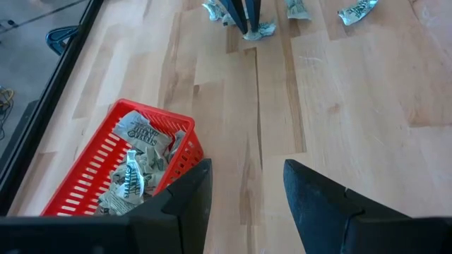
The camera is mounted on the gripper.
* **the crinkled packet near <352, 13> left/right from fingers:** 13.3 cm right.
* **vertical aim offset for the crinkled packet near <352, 13>, gripper frame:** 9.2 cm up.
* **in-plane offset from the gripper axis to the red basket near <85, 183>:** 16.1 cm left and 8.1 cm down.
* **end effector to the red basket near <85, 183> axial:** 10.9 cm.
